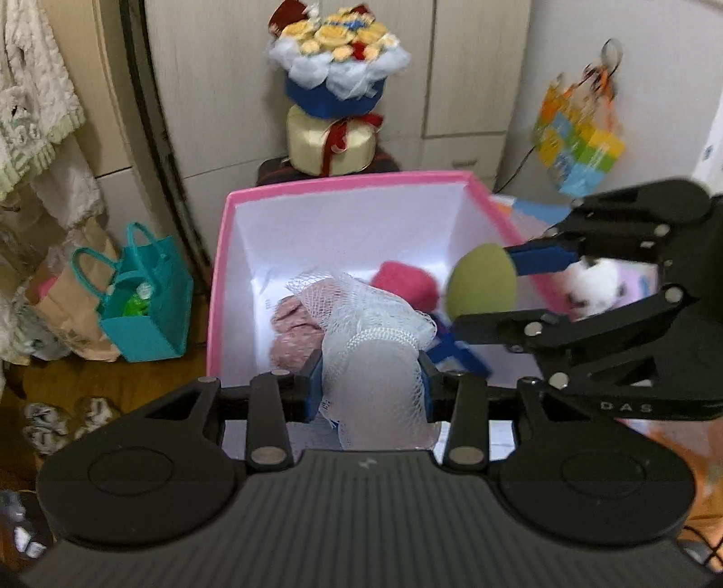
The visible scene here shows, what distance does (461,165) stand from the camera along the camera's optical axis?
1.072 meters

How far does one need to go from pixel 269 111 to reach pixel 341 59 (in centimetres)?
33.9

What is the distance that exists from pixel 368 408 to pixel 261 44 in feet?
2.630

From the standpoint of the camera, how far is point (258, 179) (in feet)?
2.451

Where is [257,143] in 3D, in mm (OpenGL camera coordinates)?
(-276, 348, -792)

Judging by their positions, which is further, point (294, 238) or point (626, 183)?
point (626, 183)

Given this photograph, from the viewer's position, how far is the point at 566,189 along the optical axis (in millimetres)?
702

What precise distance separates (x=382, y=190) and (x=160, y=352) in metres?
0.750

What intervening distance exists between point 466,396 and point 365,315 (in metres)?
0.059

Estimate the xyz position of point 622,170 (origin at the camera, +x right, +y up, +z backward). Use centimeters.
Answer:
(63.1, 26.4, -61.4)

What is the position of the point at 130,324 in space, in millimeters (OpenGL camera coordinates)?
(-544, -106, -640)

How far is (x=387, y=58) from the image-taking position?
51.1cm

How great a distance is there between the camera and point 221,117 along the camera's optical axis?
2.317 feet

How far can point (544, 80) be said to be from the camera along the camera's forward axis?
2.617ft

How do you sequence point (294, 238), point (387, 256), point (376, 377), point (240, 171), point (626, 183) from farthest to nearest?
point (240, 171)
point (626, 183)
point (387, 256)
point (294, 238)
point (376, 377)

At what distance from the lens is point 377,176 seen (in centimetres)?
26.0

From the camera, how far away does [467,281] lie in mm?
154

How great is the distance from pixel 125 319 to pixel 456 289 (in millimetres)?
758

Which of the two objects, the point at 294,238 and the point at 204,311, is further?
the point at 204,311

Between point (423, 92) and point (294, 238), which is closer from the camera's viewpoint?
point (294, 238)

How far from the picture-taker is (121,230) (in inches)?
35.67

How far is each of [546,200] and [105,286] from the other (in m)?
1.346

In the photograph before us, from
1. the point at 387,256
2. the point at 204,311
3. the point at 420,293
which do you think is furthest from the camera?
the point at 204,311
